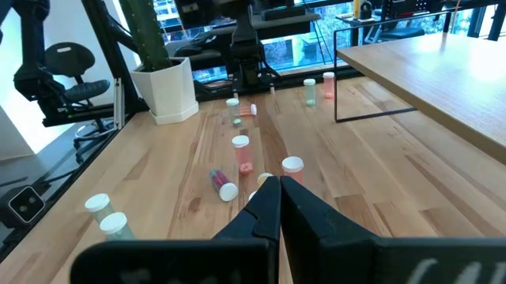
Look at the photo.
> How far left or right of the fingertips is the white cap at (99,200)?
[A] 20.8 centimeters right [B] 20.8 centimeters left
[B] 20.8 centimeters left
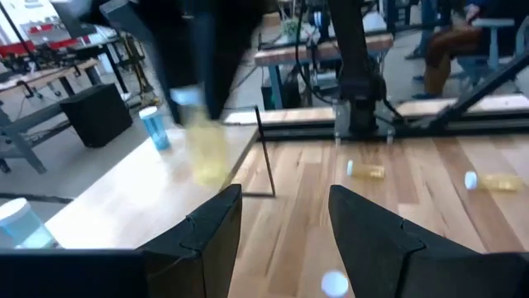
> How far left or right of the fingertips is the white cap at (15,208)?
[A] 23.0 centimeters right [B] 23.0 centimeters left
[B] 23.0 centimeters left
